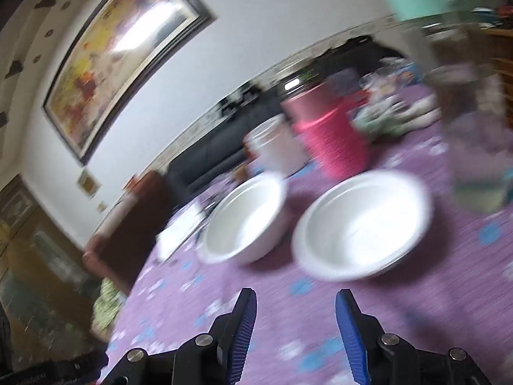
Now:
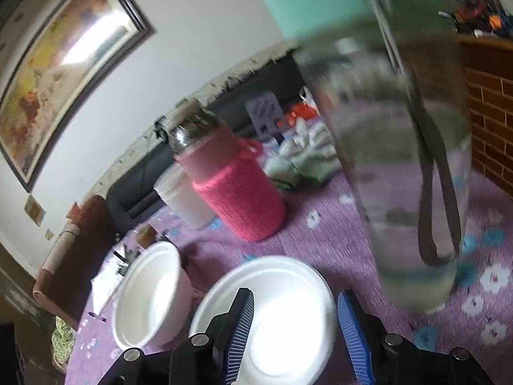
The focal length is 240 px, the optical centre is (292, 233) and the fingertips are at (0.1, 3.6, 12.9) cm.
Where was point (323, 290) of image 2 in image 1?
[419, 193]
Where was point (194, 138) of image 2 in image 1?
[307, 84]
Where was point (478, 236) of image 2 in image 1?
out of view
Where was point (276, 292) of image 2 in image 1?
[371, 203]
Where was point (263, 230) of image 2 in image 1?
[353, 168]
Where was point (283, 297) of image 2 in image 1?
[376, 207]
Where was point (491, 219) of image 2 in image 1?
out of view
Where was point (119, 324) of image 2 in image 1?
[209, 240]
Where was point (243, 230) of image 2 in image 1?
[338, 165]
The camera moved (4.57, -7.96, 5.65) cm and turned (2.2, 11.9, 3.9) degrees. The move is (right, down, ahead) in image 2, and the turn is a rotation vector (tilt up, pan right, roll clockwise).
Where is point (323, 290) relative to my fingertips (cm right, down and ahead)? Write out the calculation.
Match in image 1: (419, 193)
Lens distortion: too large to triangulate
Depth ≈ 16.0 cm
Right of the camera = (x − centre x) × depth ÷ focal length = (323 − 292) × 16.0 ÷ 240 = 2.1 cm
Down from the camera = (y − centre y) × depth ÷ focal length = (290 − 233) × 16.0 ÷ 240 = 3.8 cm
From the fingertips = (right, down, depth) − fingertips = (2.1, 3.8, 16.0) − (0.1, 3.6, 12.9) = (2.0, 0.2, 3.1) cm
Between the fingers? no
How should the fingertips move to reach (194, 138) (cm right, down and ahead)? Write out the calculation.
Match in image 1: (307, 84)
Lens distortion: too large to triangulate
Depth ≈ 20.3 cm
Right of the camera ≈ -9.4 cm
Down from the camera ≈ -9.1 cm
From the fingertips = (right, down, depth) − fingertips = (-9.4, -9.1, 20.3) − (0.1, 3.6, 12.9) = (-9.5, -12.7, 7.4) cm
Between the fingers? no
